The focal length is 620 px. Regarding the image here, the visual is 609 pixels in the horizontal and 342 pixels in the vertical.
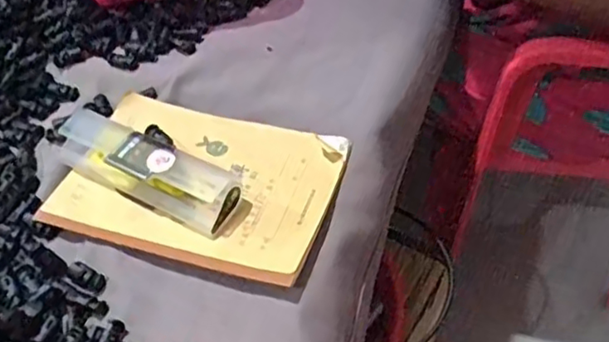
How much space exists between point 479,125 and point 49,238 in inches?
20.64

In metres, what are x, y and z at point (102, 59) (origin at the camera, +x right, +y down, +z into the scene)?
(-0.189, -0.104, 0.576)

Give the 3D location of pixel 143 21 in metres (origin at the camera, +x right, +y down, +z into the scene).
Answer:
(-0.156, -0.144, 0.595)

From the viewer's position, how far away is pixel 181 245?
0.449 m

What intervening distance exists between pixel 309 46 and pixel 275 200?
18.8 centimetres

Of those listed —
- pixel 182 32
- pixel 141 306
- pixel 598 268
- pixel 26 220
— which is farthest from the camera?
pixel 598 268

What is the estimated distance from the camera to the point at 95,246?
1.483ft

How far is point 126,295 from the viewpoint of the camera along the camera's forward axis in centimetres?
42.4

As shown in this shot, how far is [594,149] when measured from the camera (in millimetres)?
778

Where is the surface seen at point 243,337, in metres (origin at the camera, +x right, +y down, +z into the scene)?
(-0.040, 0.110, 0.405)

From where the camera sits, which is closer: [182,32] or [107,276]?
[107,276]

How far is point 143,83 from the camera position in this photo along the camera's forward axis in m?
0.561

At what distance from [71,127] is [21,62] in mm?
136

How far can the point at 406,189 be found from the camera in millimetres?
963

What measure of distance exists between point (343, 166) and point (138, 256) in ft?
0.555

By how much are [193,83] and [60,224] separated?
0.551ft

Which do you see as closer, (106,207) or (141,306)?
(141,306)

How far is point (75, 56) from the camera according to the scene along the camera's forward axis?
57.8 centimetres

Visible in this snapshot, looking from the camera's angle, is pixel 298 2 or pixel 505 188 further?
pixel 505 188

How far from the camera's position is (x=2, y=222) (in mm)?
464

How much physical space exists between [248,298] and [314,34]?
282mm

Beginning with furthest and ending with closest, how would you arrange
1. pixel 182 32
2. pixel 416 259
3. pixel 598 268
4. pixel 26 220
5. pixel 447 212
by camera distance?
1. pixel 598 268
2. pixel 447 212
3. pixel 416 259
4. pixel 182 32
5. pixel 26 220

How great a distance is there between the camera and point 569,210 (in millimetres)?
1105
